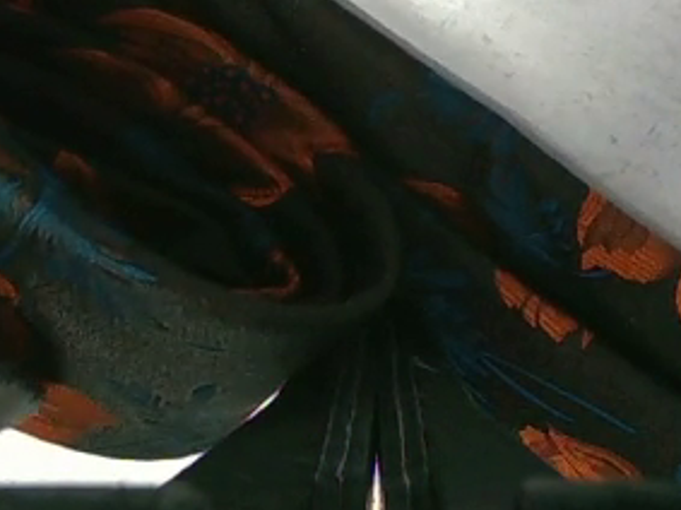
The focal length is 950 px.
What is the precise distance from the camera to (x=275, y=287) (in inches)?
5.15

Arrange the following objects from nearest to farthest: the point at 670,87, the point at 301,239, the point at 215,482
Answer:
the point at 215,482 < the point at 670,87 < the point at 301,239

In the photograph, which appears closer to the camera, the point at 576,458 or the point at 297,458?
the point at 297,458

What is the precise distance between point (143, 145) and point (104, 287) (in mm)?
28

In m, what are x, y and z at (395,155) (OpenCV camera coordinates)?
(0.008, -0.014, 0.129)

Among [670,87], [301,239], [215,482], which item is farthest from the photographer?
[301,239]

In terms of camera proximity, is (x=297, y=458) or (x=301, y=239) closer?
(x=297, y=458)

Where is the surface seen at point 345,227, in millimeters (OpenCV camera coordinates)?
(1, -4, 133)

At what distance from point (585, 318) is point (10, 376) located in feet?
0.248

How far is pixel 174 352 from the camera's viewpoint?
0.113m

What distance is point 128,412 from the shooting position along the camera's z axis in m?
0.121

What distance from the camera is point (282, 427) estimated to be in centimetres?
9.8

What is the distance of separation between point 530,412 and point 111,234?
68mm

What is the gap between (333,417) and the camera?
102 millimetres

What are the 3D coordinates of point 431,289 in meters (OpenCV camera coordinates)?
(0.013, 0.005, 0.136)

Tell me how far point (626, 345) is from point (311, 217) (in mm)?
48

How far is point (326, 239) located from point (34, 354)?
0.133ft

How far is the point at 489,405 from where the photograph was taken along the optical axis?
14.1 centimetres

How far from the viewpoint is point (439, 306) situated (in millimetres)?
137

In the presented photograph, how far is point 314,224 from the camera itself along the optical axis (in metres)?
0.131

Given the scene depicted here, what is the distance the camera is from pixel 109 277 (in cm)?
10.5

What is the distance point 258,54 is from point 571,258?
5.1cm

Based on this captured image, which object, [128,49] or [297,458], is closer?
[297,458]
